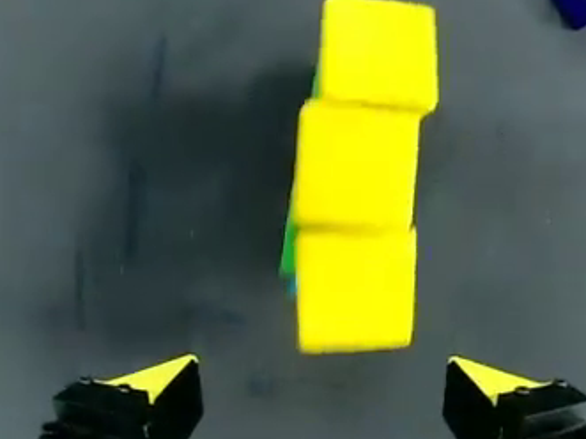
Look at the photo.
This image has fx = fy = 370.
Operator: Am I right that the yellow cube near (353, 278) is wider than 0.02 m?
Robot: yes
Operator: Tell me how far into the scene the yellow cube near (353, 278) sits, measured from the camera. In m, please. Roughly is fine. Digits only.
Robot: 0.09
